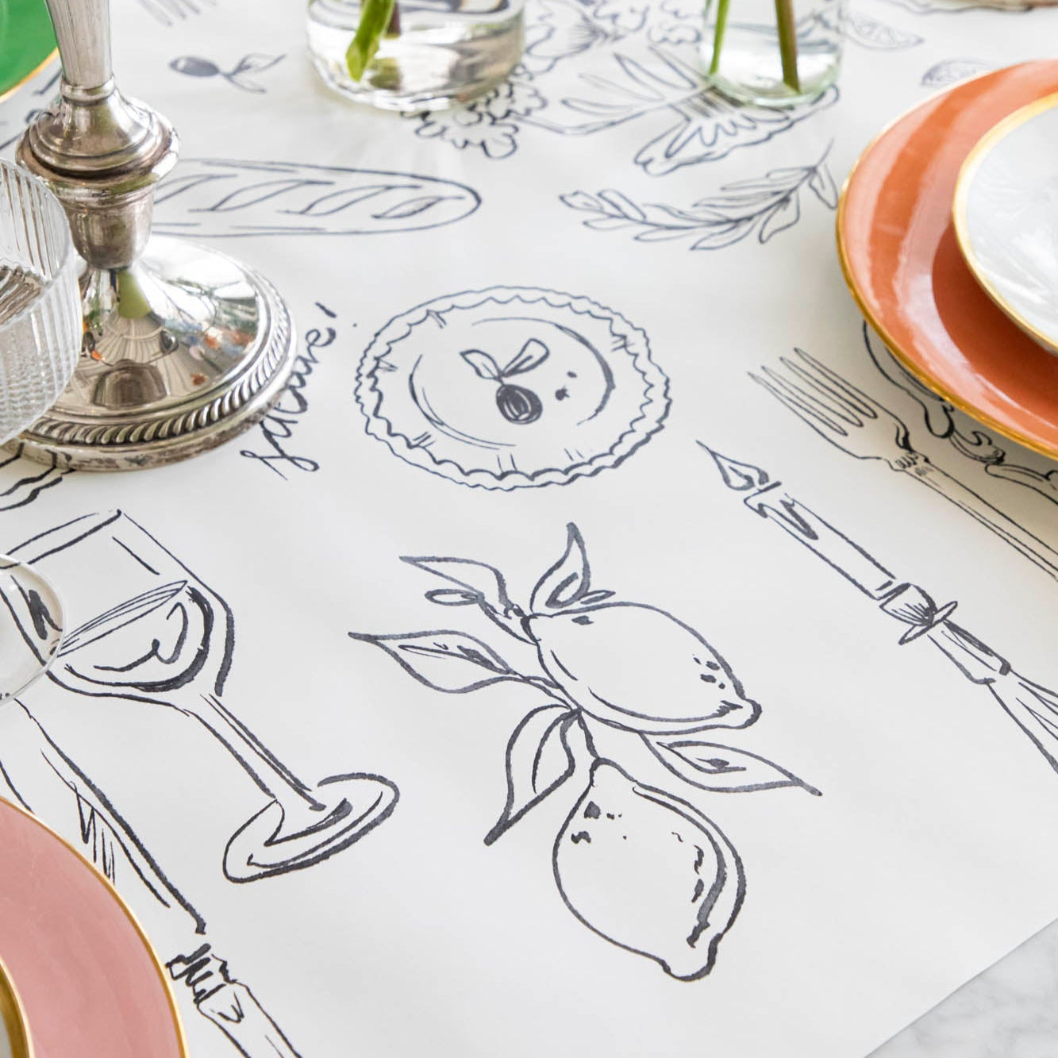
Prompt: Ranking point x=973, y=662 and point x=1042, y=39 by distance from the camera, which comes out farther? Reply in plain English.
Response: Between point x=1042, y=39 and point x=973, y=662, the one that lies farther from the camera is point x=1042, y=39.

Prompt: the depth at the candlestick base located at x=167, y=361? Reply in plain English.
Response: The camera's distance to the candlestick base located at x=167, y=361 comes out to 664 mm.

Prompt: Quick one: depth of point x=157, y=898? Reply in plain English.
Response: From the lens, point x=157, y=898 is about 538 mm away.

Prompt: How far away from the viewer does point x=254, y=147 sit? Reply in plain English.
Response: The image puts point x=254, y=147 at a depth of 812 mm.

